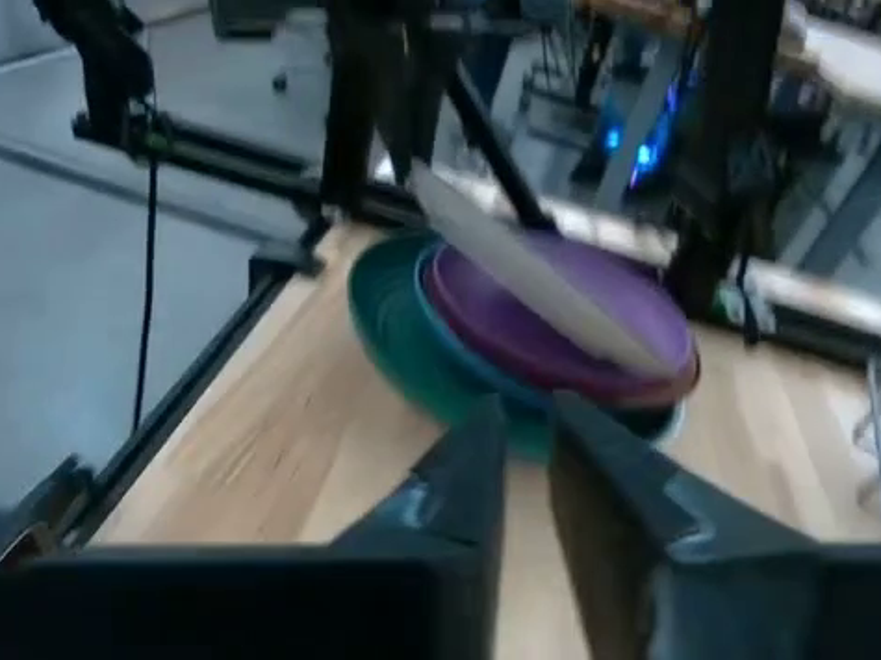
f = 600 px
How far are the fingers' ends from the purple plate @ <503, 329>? About 0.263 meters straight-line.
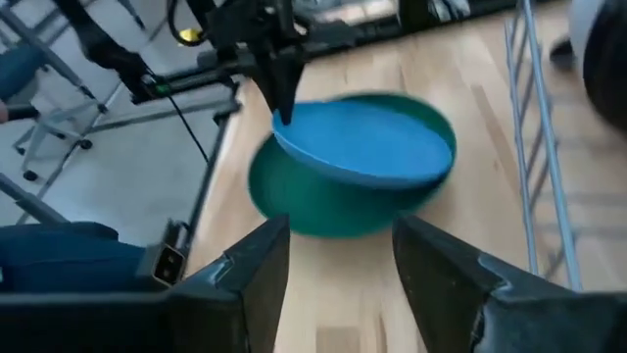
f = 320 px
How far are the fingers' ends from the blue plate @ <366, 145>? About 0.299 meters straight-line.
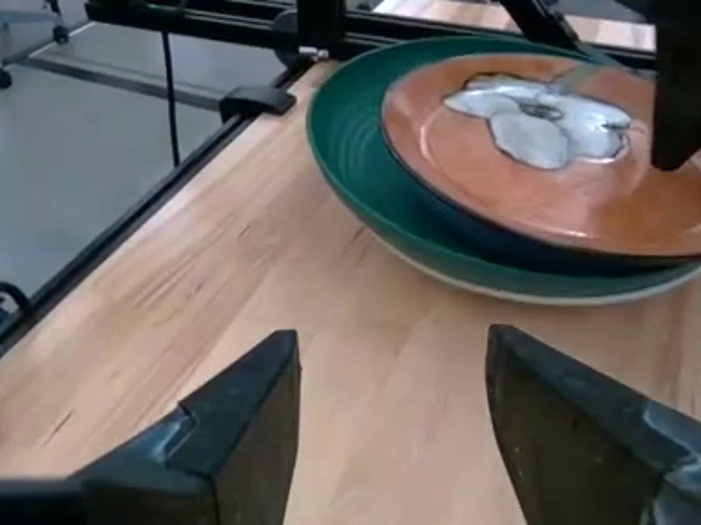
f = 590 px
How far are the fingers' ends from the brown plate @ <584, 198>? About 0.238 meters straight-line.
